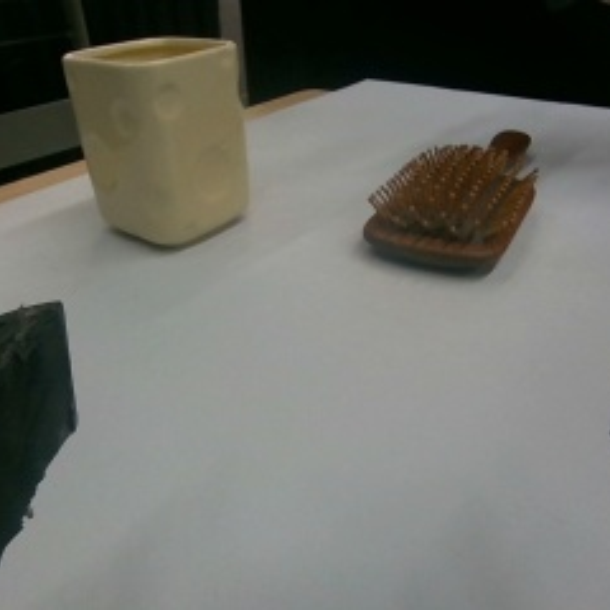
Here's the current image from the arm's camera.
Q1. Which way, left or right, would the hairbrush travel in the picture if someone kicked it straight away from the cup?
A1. Right

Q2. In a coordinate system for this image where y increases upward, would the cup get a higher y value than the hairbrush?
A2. Yes

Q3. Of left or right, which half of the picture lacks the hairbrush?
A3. Left

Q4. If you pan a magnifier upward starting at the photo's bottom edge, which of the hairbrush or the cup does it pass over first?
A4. The hairbrush

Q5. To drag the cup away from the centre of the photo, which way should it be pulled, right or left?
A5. Left

